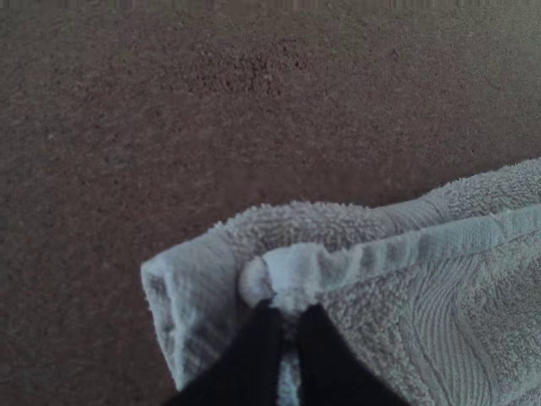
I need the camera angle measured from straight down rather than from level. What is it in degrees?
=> 25°
